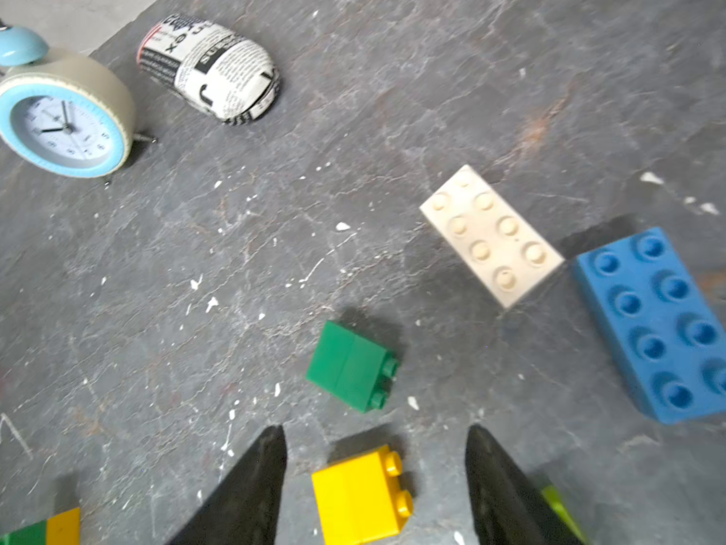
Left/right direction to push the long white brick located at (489, 234) to the dark green brick located at (351, 366): left.
To be horizontally centred in the photo, the long blue brick located at (664, 326) would need to move left.
In image terms, the vertical direction the long white brick located at (489, 234) must move to reach the long blue brick located at (664, 326) is down.
The vertical direction in the picture that takes the dark green brick located at (351, 366) to the long white brick located at (489, 234) is up.
